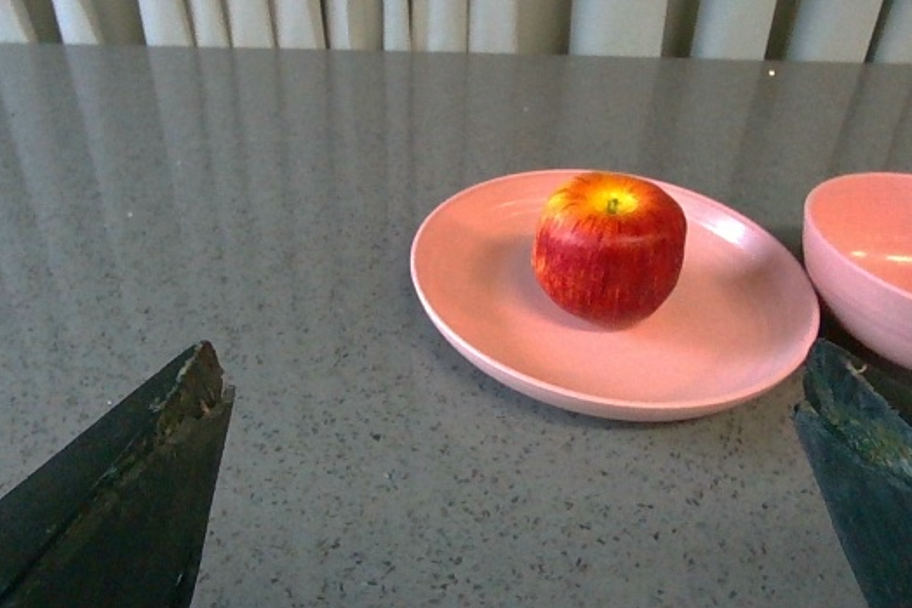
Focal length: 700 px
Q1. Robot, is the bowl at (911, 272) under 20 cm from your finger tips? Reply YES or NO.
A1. NO.

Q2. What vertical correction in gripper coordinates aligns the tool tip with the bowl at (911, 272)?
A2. The TCP, moving up or down in the gripper's own frame to center on the bowl at (911, 272), needs to go 14.9 cm down.

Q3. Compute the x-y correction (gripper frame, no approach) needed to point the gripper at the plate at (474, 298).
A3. Move 1.0 cm to the right and 14.6 cm down.

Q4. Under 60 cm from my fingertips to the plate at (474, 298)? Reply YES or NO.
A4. YES.

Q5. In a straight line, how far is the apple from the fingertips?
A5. The gap is 21.0 cm.

